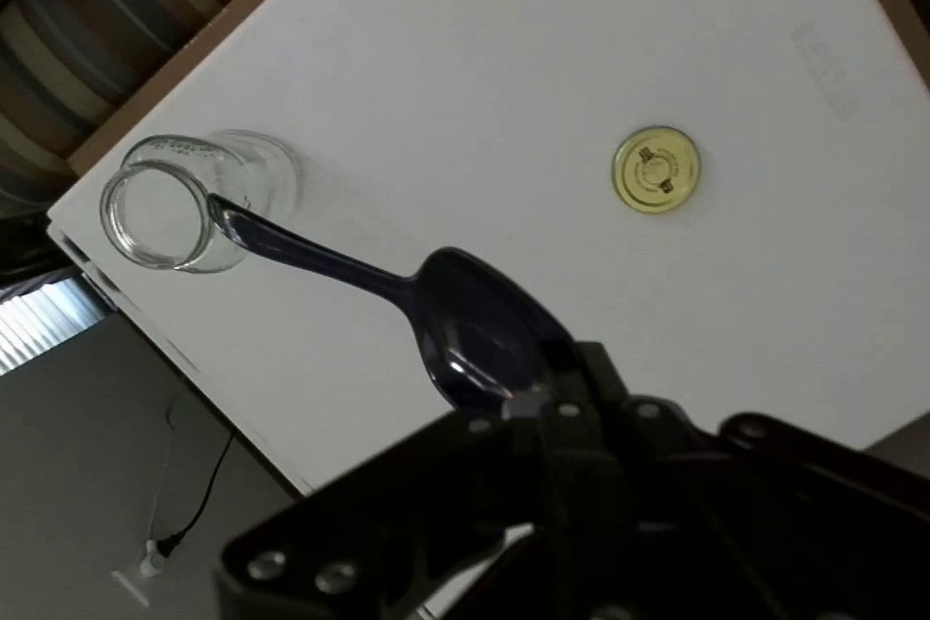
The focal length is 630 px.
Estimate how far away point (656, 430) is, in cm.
12.1
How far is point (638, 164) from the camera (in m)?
0.50
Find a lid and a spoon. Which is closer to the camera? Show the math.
Lid: at (656, 162), depth: about 49.5 cm
Spoon: at (495, 343), depth: about 17.6 cm
Compare the depths: 17.6 < 49.5
Closer: spoon
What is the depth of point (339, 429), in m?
0.58
